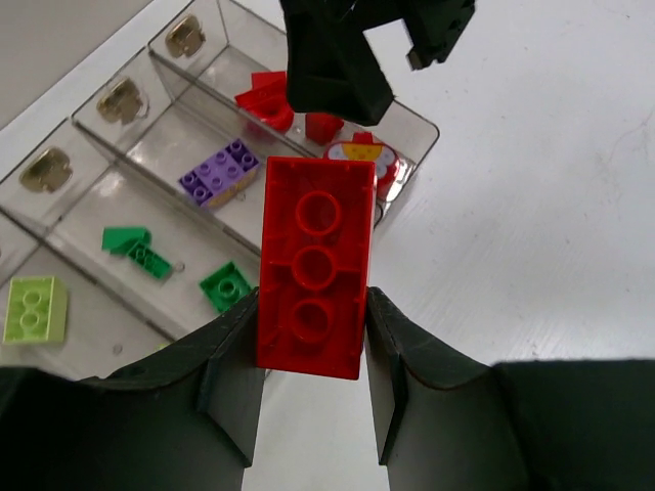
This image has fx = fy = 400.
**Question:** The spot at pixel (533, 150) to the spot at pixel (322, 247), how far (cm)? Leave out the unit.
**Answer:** 33.1

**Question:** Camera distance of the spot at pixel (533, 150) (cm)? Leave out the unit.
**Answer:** 37.3

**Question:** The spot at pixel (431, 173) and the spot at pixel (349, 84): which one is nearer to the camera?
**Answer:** spot at pixel (349, 84)

